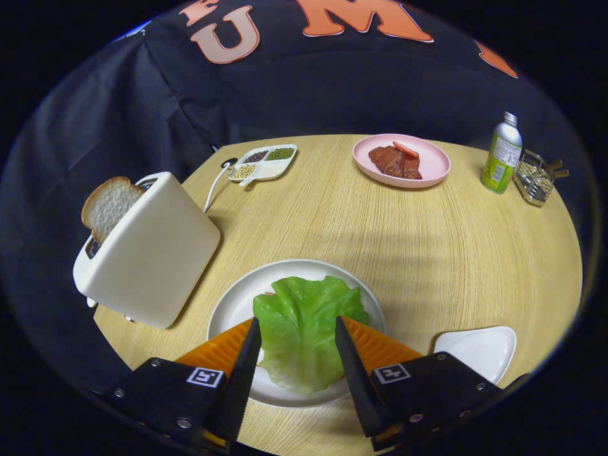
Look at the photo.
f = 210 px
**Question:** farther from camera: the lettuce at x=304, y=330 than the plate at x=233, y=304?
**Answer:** No

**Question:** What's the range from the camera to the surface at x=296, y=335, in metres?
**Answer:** Approximately 0.170 metres

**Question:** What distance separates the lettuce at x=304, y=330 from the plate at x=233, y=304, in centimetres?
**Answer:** Approximately 11.2 centimetres

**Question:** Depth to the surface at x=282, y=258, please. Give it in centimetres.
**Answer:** Approximately 30.1 centimetres

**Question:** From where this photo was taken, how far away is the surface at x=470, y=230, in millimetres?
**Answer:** Approximately 239 millimetres

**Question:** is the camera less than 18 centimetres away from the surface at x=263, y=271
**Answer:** No

